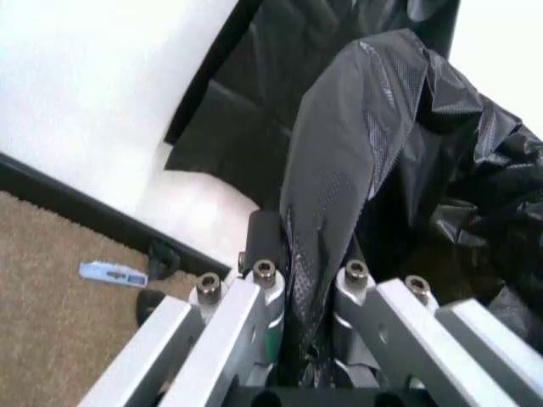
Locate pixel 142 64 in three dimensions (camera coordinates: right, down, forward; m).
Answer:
(-0.149, -0.123, 0.321)

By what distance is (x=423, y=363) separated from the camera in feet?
0.20

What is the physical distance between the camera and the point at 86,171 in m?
0.40

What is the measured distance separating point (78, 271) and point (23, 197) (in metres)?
0.11

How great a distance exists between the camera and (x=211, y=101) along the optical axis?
0.32 meters

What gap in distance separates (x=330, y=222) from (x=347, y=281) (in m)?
0.02

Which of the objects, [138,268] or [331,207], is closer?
[331,207]

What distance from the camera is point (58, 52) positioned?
30.1 cm

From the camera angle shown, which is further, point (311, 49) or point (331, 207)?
point (311, 49)

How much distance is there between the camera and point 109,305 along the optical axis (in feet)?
1.40

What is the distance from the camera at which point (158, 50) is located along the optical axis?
31.4cm

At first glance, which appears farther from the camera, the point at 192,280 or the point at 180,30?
the point at 192,280

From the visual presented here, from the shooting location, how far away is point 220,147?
1.189ft

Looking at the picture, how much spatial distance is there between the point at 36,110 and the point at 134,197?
0.483ft

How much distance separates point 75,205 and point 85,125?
11.4 cm

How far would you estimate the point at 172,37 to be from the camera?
30.8 centimetres

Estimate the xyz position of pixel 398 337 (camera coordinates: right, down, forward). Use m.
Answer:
(0.033, 0.025, 0.069)

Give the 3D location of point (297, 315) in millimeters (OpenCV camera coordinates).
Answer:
(10, 28, 93)

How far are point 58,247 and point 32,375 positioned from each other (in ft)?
0.43

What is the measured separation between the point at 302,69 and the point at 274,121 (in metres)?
0.06

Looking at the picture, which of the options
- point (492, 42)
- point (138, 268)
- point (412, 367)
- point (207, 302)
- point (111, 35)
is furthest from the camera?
point (138, 268)

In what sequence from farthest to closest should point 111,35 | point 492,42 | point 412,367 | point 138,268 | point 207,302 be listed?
1. point 138,268
2. point 492,42
3. point 111,35
4. point 207,302
5. point 412,367

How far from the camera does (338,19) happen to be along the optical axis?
29.0 centimetres
